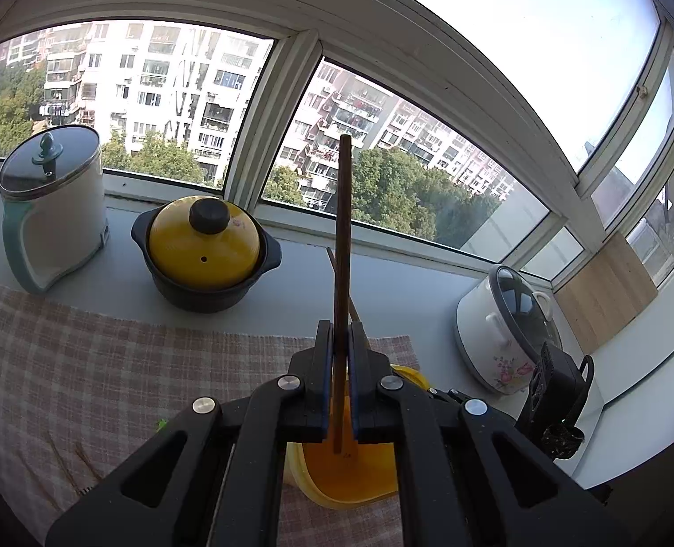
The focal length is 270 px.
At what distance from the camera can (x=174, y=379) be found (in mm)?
256

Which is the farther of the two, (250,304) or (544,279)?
(544,279)

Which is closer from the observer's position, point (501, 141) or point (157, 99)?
point (157, 99)

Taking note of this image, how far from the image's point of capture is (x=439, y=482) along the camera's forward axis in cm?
4.2

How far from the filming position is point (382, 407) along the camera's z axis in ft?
0.24

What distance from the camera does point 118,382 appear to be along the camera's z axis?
214 mm

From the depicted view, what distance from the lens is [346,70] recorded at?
1.054 feet

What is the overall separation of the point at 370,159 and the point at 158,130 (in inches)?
14.91

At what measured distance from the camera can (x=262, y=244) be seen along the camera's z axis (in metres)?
0.35

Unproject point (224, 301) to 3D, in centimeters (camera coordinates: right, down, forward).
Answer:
(-13.4, 3.4, 30.7)

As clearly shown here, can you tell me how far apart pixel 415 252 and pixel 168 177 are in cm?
56.5

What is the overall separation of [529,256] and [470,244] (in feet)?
0.93

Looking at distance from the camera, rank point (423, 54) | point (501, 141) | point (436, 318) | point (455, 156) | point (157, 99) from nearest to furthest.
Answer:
1. point (423, 54)
2. point (157, 99)
3. point (501, 141)
4. point (455, 156)
5. point (436, 318)

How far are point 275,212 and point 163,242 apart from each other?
0.26m

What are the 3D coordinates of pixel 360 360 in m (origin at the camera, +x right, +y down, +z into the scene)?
(0.008, 0.030, 0.092)

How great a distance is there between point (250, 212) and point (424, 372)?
418 mm

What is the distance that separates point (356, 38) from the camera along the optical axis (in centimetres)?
24.2

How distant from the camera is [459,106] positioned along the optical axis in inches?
13.10

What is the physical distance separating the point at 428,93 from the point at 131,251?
1.632 feet

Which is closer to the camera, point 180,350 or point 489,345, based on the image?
point 180,350

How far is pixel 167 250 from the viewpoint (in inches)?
10.30

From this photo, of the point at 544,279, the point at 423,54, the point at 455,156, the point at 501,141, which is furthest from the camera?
the point at 544,279

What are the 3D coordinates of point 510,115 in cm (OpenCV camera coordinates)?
(30.3, -27.0, 34.3)
